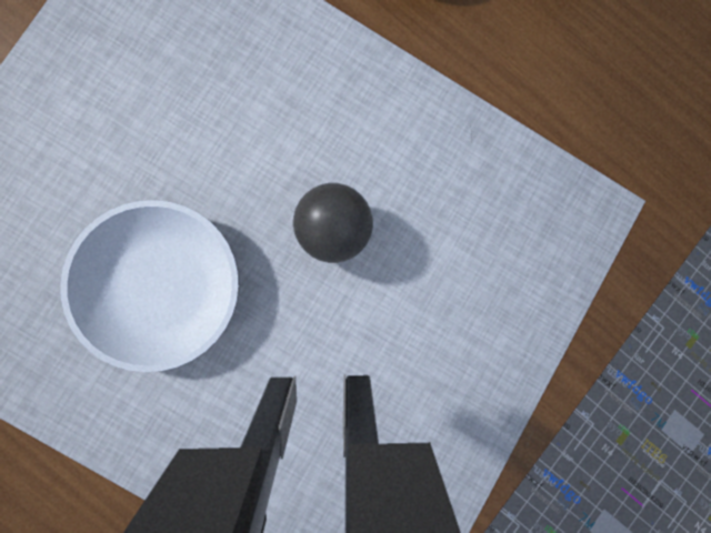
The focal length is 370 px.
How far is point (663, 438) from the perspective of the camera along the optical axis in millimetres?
919

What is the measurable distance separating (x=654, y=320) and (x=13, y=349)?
120.5 centimetres

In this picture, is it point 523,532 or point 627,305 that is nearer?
point 627,305

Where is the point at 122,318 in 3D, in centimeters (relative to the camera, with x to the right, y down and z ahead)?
(-12.0, 2.7, 18.9)

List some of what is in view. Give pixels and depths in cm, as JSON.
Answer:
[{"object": "bowl", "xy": [149, 285], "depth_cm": 19.0}, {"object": "ball", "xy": [332, 222], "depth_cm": 16.3}]

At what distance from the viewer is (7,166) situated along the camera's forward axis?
0.632 ft

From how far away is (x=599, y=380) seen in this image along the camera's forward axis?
915 mm

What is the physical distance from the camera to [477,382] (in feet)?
0.667

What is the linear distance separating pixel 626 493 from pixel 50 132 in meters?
1.266

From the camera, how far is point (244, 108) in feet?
0.665

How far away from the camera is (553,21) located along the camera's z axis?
0.218m

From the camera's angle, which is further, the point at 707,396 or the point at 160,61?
the point at 707,396

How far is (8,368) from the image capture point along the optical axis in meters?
0.187

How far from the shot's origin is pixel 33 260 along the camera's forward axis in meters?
0.191

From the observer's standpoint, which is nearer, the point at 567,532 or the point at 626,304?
the point at 626,304

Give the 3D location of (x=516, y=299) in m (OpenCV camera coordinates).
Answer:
(0.091, 0.019, 0.207)

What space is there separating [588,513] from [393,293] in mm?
1065

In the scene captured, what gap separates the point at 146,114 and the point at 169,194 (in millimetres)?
46
